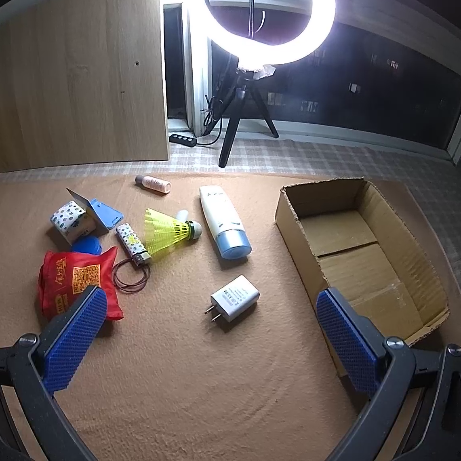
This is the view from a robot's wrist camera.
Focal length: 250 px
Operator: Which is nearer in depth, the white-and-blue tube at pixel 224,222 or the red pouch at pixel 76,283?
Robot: The closer one is the red pouch.
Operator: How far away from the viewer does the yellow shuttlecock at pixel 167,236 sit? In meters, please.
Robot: 0.320 m or so.
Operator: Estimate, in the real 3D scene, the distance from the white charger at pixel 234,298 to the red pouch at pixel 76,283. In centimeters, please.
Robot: Best guess: 18.5 cm.
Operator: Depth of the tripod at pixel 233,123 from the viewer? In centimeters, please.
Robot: About 46.1 cm.
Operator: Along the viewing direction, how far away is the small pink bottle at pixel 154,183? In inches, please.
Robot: Looks like 16.8 in.
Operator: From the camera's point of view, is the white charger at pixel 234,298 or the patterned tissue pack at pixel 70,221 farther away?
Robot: That would be the patterned tissue pack.
